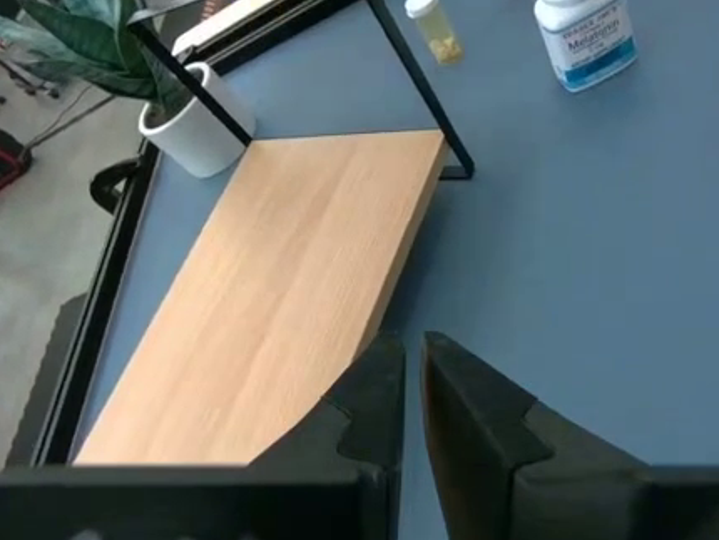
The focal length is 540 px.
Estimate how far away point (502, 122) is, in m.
0.399
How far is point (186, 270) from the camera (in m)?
0.431
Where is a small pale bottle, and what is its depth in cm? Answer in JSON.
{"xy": [422, 2], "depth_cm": 42.3}
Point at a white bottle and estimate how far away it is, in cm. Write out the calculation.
Position in the image: (582, 14)
Edge pixels: (542, 30), (624, 2)
Size in the image = sqrt((624 - 542)**2 + (30 - 2)**2) = 87 px
Actual size ~ 5.1 cm
Depth = focal length * actual size / size in the image = 540 * 5.1 / 87 = 31.7 cm
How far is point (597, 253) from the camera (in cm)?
30.9
